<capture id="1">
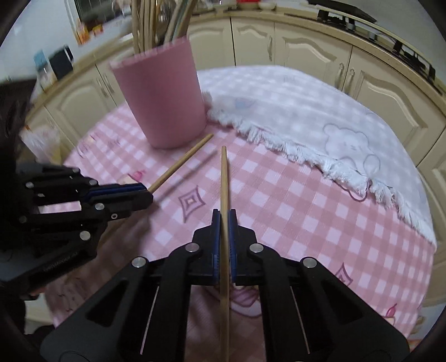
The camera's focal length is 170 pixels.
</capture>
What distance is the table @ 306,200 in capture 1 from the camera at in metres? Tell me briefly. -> That's 0.135 meters.
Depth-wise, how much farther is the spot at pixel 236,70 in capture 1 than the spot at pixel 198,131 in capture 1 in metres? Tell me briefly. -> About 0.094 meters further away.
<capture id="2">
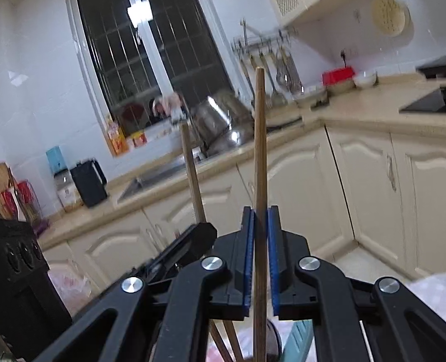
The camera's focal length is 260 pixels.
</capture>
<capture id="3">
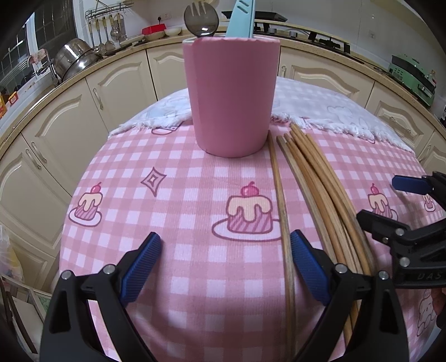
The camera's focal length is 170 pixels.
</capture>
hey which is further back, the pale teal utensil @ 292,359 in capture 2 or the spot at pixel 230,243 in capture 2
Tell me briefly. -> The pale teal utensil @ 292,359 in capture 2 is further.
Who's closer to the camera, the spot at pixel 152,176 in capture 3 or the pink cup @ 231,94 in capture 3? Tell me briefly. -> Looks like the pink cup @ 231,94 in capture 3.
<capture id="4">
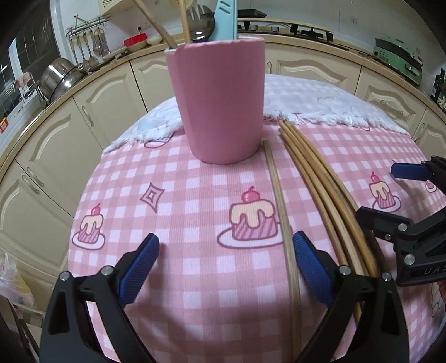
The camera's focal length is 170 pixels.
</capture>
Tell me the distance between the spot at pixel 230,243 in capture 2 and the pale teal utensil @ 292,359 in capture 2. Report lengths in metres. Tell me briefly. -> My estimate is 0.142 meters.
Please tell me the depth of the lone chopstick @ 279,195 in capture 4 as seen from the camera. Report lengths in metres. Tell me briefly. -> That's 0.137 meters.
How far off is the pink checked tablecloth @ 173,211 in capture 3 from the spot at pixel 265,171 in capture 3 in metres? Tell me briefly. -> The distance is about 0.089 meters.
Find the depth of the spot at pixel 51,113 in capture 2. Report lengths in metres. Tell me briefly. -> Approximately 1.339 meters.
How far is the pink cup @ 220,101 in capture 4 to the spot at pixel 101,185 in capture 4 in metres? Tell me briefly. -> Roughly 0.162 meters in a straight line.
